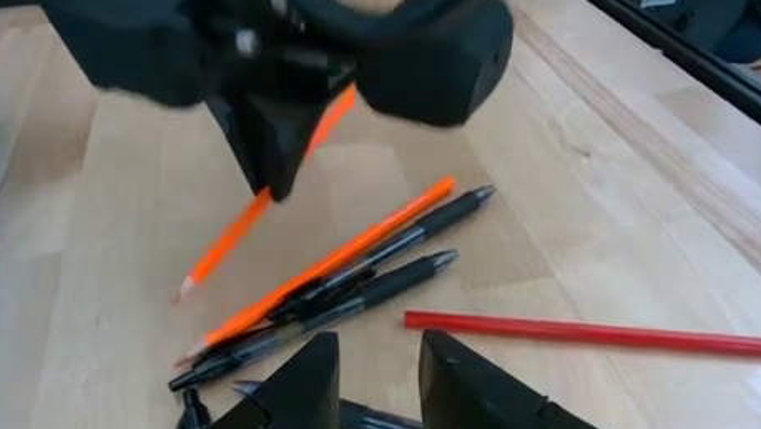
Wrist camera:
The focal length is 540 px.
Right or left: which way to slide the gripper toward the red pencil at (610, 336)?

Right.

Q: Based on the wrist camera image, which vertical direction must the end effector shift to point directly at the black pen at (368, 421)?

Down.

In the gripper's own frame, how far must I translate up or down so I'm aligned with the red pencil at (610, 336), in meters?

Down: 0.052 m.

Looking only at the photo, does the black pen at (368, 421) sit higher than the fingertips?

No.

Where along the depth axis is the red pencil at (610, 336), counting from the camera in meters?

Approx. 0.226 m.

